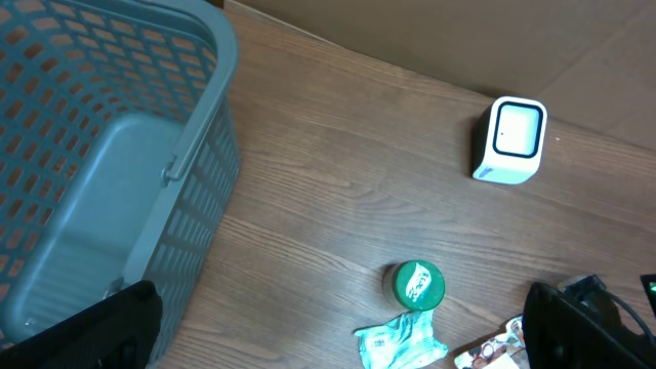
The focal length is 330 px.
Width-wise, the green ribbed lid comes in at 68 millimeters.
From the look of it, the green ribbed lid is 435 millimeters from the camera.
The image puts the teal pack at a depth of 467 millimeters.
